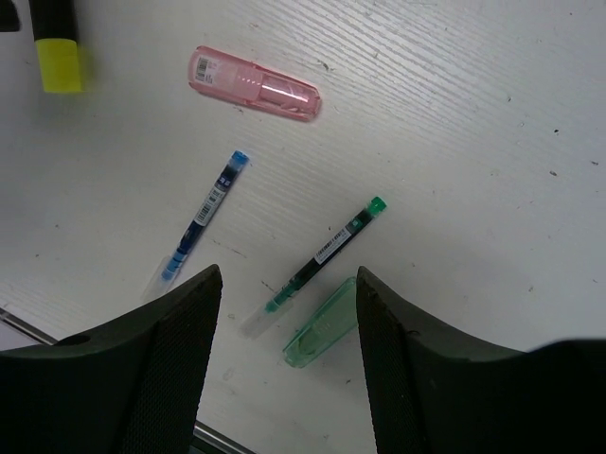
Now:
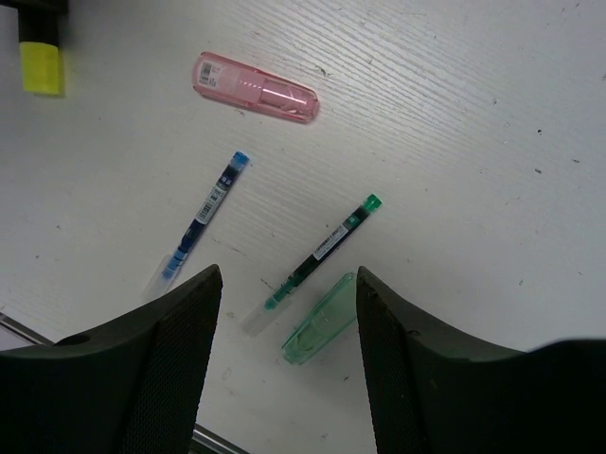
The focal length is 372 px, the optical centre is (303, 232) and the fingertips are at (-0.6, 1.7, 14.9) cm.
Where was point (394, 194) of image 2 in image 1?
[400, 196]
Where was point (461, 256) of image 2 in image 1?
[469, 261]
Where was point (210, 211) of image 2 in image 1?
[209, 212]
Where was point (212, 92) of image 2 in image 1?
[209, 89]
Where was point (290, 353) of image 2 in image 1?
[291, 356]
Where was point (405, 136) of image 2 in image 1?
[412, 136]
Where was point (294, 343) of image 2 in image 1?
[296, 347]
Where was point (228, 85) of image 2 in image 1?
[225, 82]
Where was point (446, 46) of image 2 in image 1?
[458, 39]
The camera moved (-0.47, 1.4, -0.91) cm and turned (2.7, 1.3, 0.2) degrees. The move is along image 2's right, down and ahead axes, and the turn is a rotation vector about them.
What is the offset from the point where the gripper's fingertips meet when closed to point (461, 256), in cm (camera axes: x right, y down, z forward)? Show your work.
Match in image 1: (469, 261)
Lens distortion: small
Corrected for the turn = (469, 261) rotated by (-2.7, -1.3, -0.2) degrees = (460, 278)
Disparity in y = 278 - 256 = 22 px
Pixels from centre = 278 - 232 = 46 px
Depth = (focal length * move down - pixels from centre * move ahead) / disparity = (372 * 1.4 - 46 * (-0.91)) / 22 = (520.8 - (-41.86)) / 22 = 562.66 / 22 = 25.6 cm
Right of the camera = (x - centre x) * depth / focal length = (461 - 303) * 25.6 / 372 = 10.9 cm
Down from the camera = (y - centre y) * depth / focal length = (256 - 232) * 25.6 / 372 = 1.7 cm
Offset = (right, down, depth) - fingertips = (10.9, 1.7, 25.6) - (-0.6, 1.7, 14.9) = (11.5, 0.0, 10.7) cm
Would the fingertips close on that exact spot? no
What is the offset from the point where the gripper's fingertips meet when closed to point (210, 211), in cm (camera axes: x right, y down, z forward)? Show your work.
Match in image 1: (209, 212)
Lens distortion: small
Corrected for the turn = (209, 212) rotated by (-2.7, -1.3, -0.2) degrees = (200, 230)
Disparity in y = 230 - 211 = 19 px
Pixels from centre = 230 - 232 = -2 px
Depth = (focal length * move down - pixels from centre * move ahead) / disparity = (372 * 1.4 - (-2) * (-0.91)) / 19 = (520.8 - 1.82) / 19 = 518.98 / 19 = 27.3 cm
Right of the camera = (x - centre x) * depth / focal length = (210 - 303) * 27.3 / 372 = -6.8 cm
Down from the camera = (y - centre y) * depth / focal length = (211 - 232) * 27.3 / 372 = -1.5 cm
Offset = (right, down, depth) - fingertips = (-6.8, -1.5, 27.3) - (-0.6, 1.7, 14.9) = (-6.2, -3.2, 12.4) cm
Would the fingertips close on that exact spot? no
